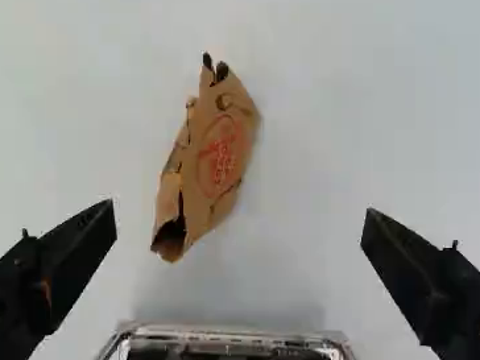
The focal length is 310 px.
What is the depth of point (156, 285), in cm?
82.4
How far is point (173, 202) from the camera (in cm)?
50.5
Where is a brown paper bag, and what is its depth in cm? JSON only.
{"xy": [212, 149], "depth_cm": 61.8}
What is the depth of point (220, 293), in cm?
81.9
